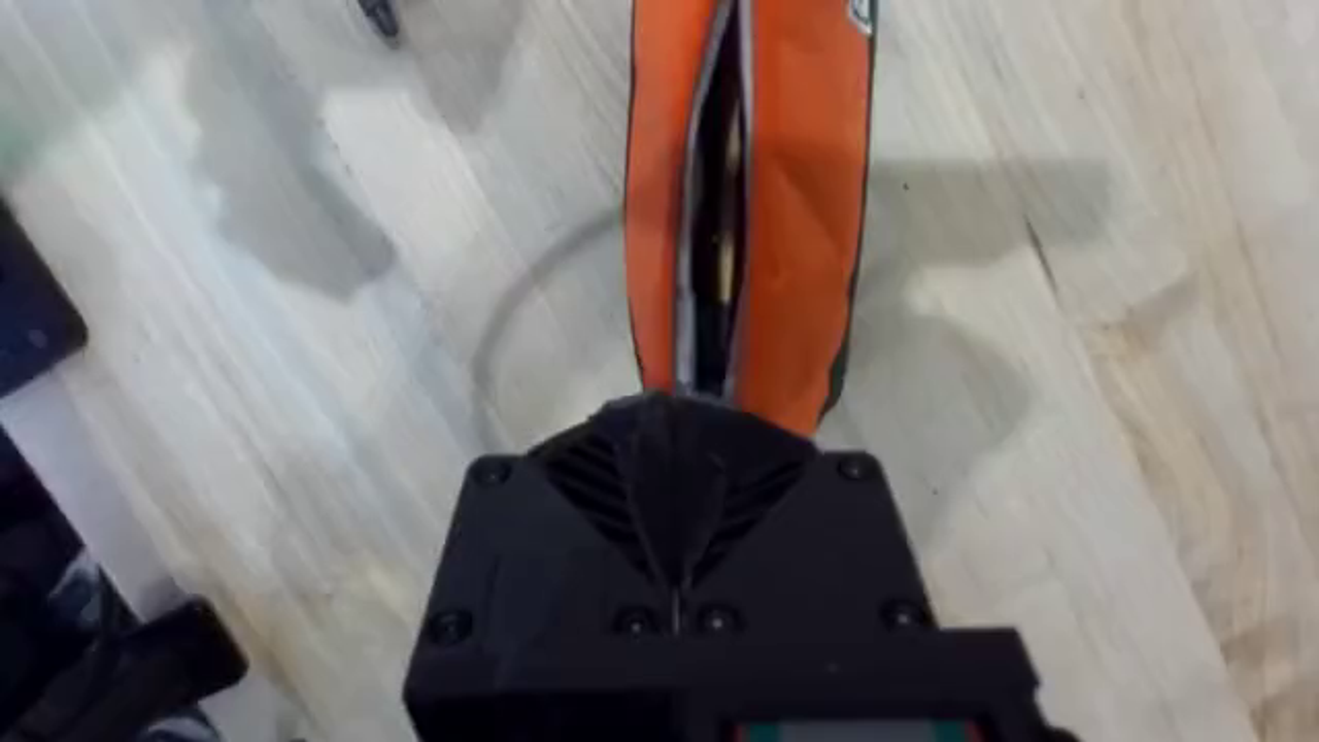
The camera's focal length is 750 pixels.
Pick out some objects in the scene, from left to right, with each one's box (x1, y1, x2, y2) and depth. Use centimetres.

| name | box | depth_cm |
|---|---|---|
| black plastic object | [0, 202, 87, 396] | 33.3 |
| black plastic object | [0, 600, 247, 742] | 35.8 |
| orange pencil case | [624, 0, 874, 435] | 19.2 |

